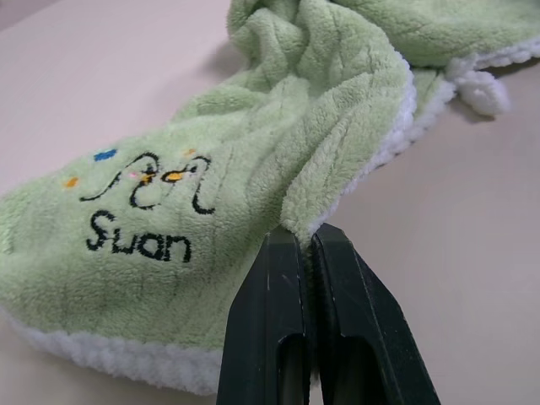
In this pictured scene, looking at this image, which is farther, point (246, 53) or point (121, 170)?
point (246, 53)

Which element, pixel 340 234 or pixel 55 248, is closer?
pixel 340 234

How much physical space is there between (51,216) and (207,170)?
0.06m

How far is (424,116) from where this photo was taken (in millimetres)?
153

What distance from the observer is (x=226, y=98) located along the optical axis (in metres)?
0.17

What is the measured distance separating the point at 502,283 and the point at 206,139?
0.13 meters

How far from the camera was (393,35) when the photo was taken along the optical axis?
160 mm

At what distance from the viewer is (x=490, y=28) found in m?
0.16

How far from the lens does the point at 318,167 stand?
0.10 metres

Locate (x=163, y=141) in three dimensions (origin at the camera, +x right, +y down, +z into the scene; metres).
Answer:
(-0.047, -0.028, 0.147)

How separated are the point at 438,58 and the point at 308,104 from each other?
0.07 m

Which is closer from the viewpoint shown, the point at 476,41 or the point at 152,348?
the point at 152,348

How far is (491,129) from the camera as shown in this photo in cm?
14.8

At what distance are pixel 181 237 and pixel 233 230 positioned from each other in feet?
0.06

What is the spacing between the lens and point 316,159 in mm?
99

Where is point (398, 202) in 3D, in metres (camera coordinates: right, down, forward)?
(0.051, -0.001, 0.132)

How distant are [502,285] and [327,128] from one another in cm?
8.0

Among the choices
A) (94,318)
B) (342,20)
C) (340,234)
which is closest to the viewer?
(340,234)

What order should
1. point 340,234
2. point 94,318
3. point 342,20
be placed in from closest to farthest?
point 340,234
point 94,318
point 342,20

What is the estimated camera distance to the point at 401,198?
133mm

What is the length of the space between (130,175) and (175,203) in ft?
0.09

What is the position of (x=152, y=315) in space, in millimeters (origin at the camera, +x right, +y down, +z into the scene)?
(-39, 37, 110)

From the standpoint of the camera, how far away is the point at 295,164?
11.8 cm
